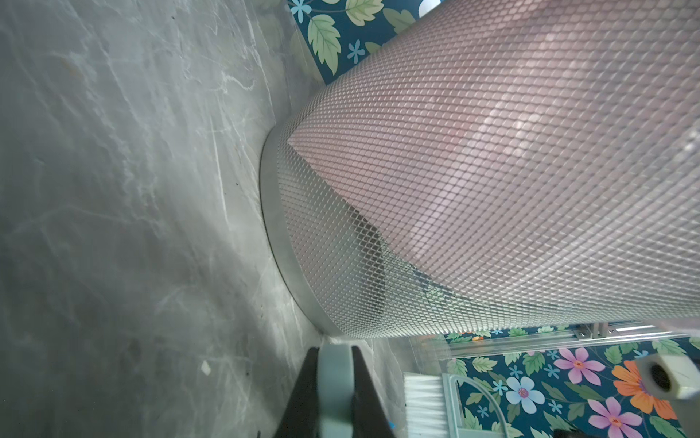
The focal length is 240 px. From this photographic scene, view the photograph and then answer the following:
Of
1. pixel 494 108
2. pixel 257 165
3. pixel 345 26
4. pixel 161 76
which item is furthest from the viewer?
pixel 345 26

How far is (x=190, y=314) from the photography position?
109 mm

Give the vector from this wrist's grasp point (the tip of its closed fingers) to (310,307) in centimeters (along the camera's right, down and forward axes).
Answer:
(-1.8, 0.7, 8.2)

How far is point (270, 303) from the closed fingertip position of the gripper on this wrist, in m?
0.07

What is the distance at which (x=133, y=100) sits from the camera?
113mm

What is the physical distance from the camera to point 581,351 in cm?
70.0

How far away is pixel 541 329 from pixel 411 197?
2.984 ft

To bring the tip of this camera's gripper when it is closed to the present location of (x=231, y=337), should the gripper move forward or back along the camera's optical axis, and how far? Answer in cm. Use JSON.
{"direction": "forward", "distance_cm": 2.9}

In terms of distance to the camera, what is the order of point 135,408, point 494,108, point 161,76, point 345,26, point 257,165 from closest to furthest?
point 135,408, point 494,108, point 161,76, point 257,165, point 345,26

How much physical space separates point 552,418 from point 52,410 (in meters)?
0.97

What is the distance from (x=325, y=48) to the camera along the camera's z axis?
402 millimetres

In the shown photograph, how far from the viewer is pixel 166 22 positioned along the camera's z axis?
0.473ft

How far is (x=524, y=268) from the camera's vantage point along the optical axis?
0.12 m

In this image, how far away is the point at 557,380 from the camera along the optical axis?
68.2cm

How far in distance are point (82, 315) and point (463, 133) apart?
163 mm

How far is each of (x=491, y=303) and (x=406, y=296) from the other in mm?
47

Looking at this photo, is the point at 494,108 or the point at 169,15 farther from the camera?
the point at 169,15

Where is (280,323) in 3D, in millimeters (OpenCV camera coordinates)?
(-35, 61, 158)

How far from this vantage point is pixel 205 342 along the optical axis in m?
0.11

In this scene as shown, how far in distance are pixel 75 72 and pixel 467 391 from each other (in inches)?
39.54

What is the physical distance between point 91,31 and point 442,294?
21.2 centimetres

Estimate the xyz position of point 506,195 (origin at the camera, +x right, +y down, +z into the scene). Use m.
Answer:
(0.079, -0.011, 0.113)

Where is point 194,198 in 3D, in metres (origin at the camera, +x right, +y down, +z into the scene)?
(-0.073, -0.012, 0.127)

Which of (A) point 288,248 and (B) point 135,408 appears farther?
(A) point 288,248

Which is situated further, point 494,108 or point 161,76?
point 161,76

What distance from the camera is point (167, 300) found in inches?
4.03

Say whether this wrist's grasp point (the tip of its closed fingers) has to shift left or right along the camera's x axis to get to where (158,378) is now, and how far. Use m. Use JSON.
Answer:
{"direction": "left", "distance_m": 0.066}
